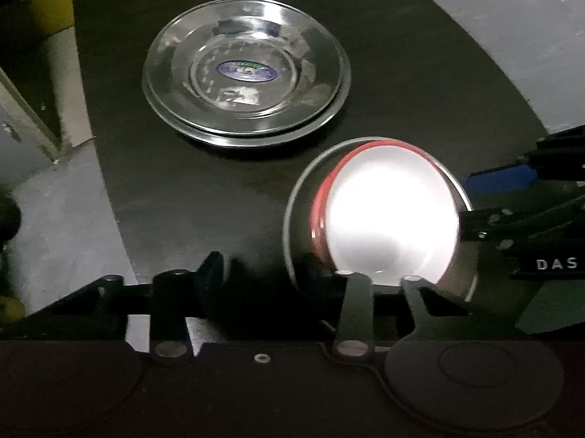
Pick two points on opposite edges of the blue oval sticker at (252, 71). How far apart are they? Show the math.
Physical size: about 5.3 cm
Edge pixels: (216, 68), (277, 74)
Size in pixels = sqrt((277 - 216)^2 + (74 - 68)^2) = 61 px
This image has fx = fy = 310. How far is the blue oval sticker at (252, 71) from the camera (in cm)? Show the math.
Distance = focal length * physical size / size in pixels = 310 * 5.3 / 61 = 26.9 cm
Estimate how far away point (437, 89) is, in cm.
27.8
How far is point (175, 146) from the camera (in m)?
0.23
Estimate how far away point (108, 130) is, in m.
0.23
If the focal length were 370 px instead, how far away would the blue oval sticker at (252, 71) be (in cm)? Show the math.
Distance = focal length * physical size / size in pixels = 370 * 5.3 / 61 = 32.1 cm
